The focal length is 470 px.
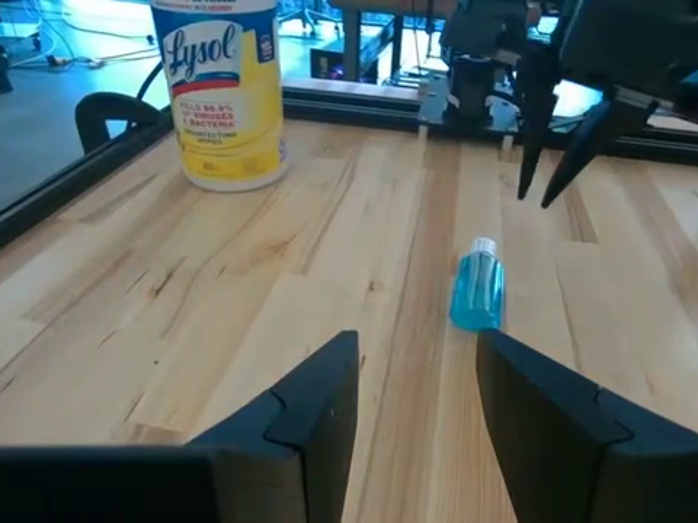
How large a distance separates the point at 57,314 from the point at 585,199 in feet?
1.583

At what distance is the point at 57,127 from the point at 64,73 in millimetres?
1093

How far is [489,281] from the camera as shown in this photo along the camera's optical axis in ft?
1.106

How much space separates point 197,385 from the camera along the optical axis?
11.28 inches

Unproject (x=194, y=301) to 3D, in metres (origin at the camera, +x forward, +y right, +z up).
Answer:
(0.347, -0.111, -0.029)

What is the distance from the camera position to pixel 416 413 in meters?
0.270

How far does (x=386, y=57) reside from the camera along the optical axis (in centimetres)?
272.8

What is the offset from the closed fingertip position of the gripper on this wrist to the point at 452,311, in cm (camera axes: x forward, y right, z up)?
(21.7, 5.6, -1.5)

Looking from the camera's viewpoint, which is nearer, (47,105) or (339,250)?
(339,250)

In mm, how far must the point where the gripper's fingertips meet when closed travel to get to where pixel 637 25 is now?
199

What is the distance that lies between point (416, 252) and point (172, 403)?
221mm

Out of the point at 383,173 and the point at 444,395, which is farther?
the point at 383,173

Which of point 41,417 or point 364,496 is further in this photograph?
point 41,417

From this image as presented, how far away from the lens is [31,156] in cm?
256.2

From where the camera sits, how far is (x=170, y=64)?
0.415 metres

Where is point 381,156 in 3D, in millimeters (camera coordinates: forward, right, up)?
(552, 39, 124)

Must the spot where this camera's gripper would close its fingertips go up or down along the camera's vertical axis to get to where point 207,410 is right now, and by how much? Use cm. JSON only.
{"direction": "down", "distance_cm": 6.5}

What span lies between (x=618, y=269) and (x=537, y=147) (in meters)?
0.160

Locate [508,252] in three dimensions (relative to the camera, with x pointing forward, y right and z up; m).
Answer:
(0.402, 0.139, 0.008)

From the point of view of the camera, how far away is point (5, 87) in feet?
10.852

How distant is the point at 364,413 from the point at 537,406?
209 mm

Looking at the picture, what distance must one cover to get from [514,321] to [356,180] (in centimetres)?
24.1

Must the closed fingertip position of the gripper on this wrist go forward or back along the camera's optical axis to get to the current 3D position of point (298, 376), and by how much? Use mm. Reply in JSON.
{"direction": "back", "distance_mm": 29}

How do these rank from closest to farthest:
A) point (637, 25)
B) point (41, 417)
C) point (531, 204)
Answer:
point (637, 25) < point (41, 417) < point (531, 204)

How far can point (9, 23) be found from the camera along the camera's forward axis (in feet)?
13.141

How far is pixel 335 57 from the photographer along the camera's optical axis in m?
2.323

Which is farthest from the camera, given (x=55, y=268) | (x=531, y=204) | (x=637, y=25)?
(x=531, y=204)
